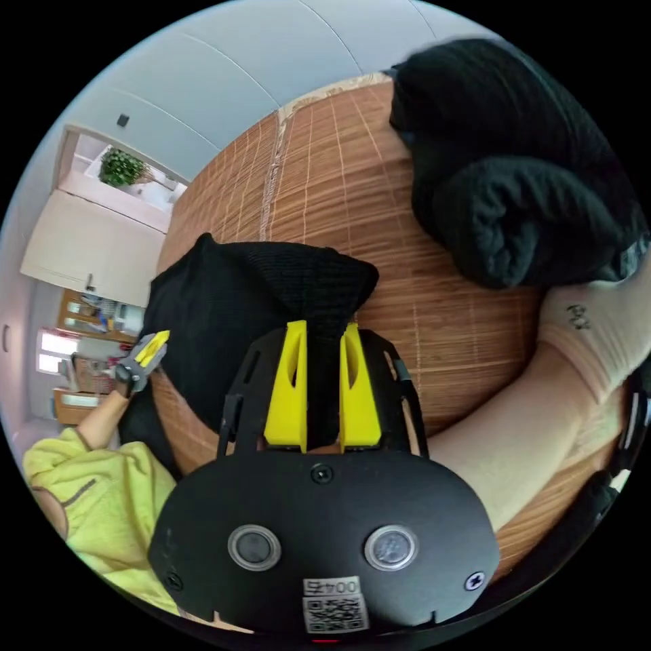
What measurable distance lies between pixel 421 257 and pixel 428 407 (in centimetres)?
19.9

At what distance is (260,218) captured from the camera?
373mm

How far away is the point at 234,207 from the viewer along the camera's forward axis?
437 mm

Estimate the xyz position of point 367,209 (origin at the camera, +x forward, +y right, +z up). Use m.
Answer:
(0.267, 0.065, 0.197)

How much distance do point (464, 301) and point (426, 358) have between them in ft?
0.29

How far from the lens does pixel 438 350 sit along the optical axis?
0.21 m

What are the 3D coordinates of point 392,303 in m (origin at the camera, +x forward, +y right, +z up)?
(0.243, 0.086, 0.038)

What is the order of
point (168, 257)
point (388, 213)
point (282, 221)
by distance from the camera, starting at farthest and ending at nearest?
1. point (168, 257)
2. point (282, 221)
3. point (388, 213)

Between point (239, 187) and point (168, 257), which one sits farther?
point (168, 257)

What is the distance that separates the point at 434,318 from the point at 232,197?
0.64 m

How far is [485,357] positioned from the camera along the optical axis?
18.7 centimetres

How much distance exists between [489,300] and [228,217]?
24.66 inches

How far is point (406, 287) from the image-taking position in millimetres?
236

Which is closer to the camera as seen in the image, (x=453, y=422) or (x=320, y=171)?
(x=453, y=422)

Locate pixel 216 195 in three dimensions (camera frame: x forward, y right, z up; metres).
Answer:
(0.541, -0.428, 0.521)

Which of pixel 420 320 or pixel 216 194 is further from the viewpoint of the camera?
pixel 216 194

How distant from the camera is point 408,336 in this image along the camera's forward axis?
0.757ft

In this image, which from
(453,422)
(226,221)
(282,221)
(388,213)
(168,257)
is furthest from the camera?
(168,257)

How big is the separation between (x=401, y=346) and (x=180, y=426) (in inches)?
26.10

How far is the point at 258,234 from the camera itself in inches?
14.59

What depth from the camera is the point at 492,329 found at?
0.18 metres

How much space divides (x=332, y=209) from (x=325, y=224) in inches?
1.30

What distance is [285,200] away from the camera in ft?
1.13
